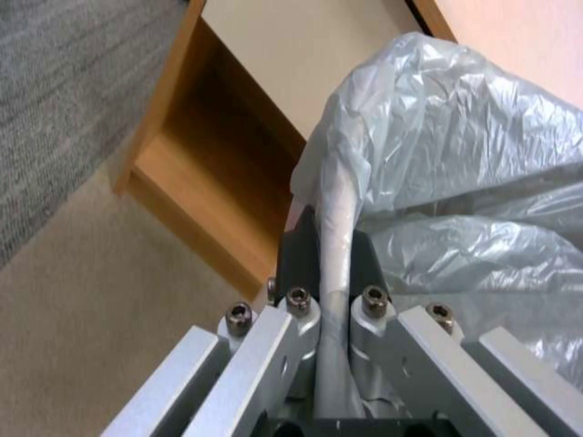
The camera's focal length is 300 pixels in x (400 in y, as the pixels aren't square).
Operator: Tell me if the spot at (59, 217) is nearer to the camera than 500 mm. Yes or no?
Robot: yes
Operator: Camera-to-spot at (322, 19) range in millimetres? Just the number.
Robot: 275
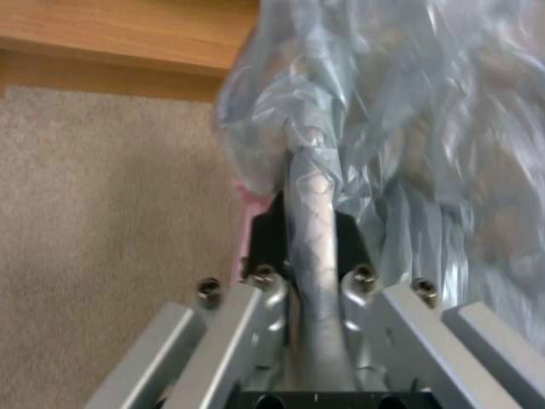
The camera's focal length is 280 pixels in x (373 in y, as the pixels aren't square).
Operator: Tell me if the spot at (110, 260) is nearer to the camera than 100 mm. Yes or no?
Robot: no
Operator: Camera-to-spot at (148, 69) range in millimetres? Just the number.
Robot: 317
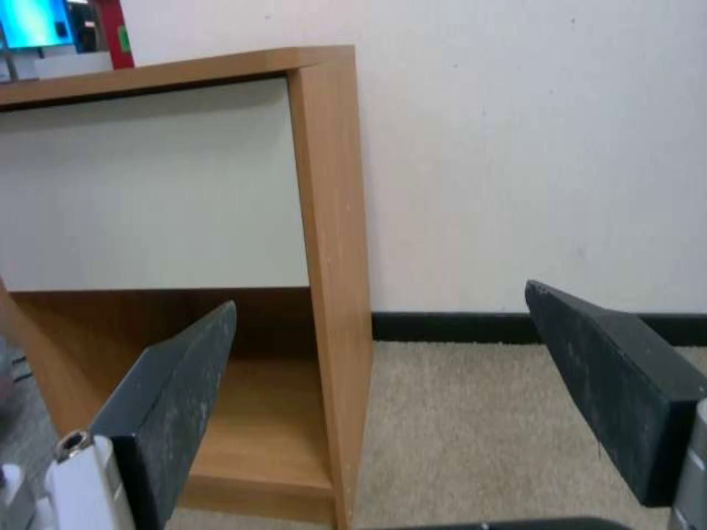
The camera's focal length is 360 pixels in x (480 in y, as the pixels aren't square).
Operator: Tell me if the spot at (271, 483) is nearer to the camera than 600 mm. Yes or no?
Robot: yes
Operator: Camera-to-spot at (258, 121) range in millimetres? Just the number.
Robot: 318
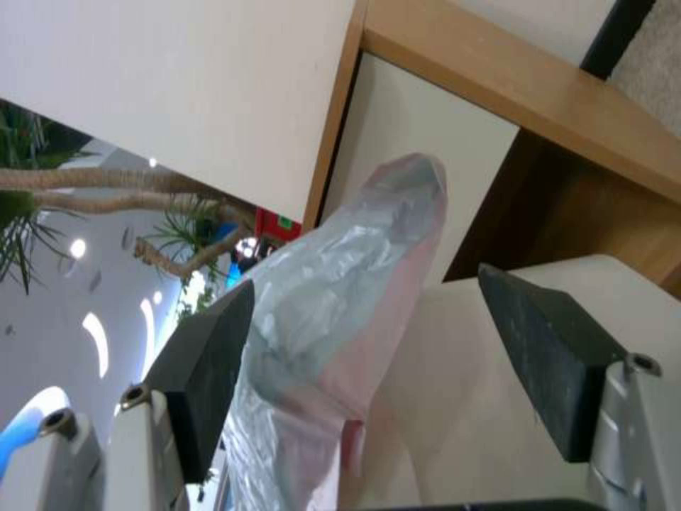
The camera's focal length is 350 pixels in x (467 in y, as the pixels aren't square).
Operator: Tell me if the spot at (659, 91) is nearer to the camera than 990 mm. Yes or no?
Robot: yes
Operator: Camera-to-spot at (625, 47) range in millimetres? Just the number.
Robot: 594
